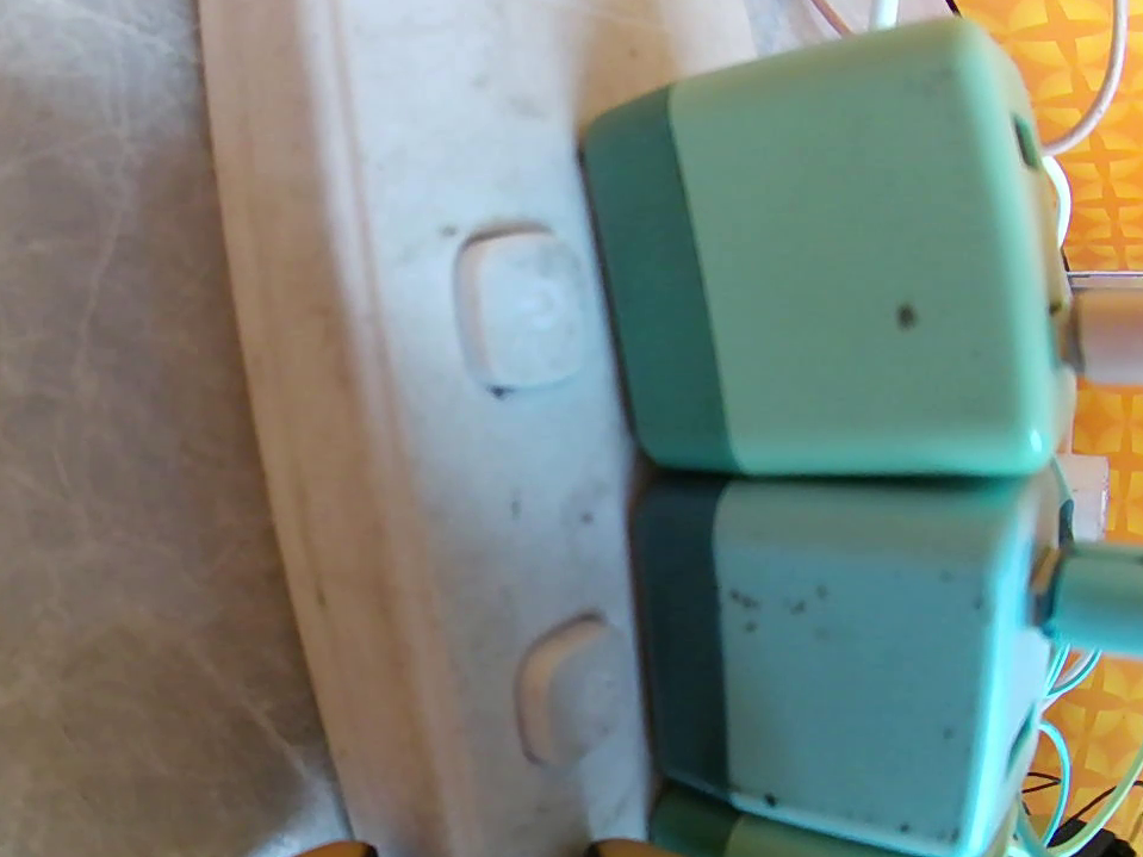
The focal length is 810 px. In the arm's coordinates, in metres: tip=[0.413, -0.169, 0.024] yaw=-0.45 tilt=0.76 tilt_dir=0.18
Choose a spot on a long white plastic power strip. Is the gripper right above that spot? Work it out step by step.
Long white plastic power strip: at (424, 2)
Going straight down, the gripper lands at: (415, 829)
Error right in the image ≈ -0.012 m
Error up in the image ≈ 0.090 m
Image right, in the arm's axes = (cos(yaw), sin(yaw)) = (cos(-0.45), sin(-0.45)) = (0.900, -0.435)
Image up, in the arm's axes = (-sin(yaw), cos(yaw)) = (0.435, 0.900)
Move = error right · image right + error up · image up = -0.012 · (0.900, -0.435) + 0.090 · (0.435, 0.900) = (0.028, 0.086) m
New position = tip + move = (0.413, -0.169) + (0.028, 0.086) = (0.441, -0.083) m
Distance to move = √(0.028² + 0.086²) = 0.090 m
Lined up (within 0.02 m)? 0.090 ≥ 0.02, so no
